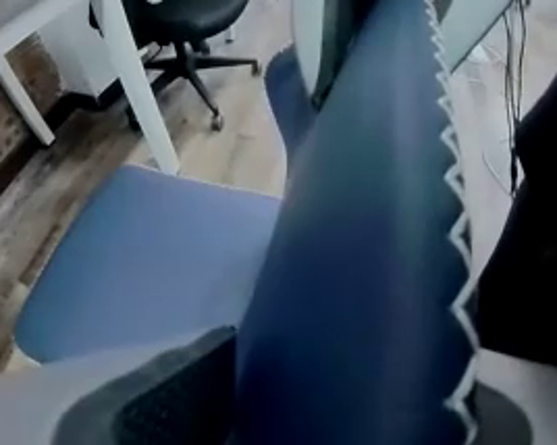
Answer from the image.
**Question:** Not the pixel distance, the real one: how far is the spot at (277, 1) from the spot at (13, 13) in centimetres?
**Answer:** 203.3 centimetres

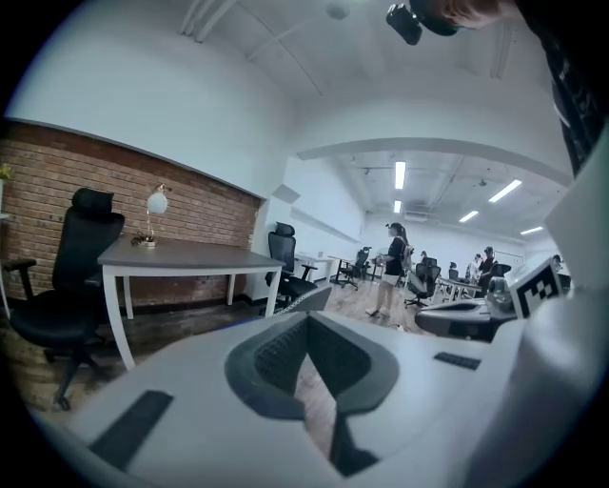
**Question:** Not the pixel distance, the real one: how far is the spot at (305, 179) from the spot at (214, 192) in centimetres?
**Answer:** 153.1 centimetres

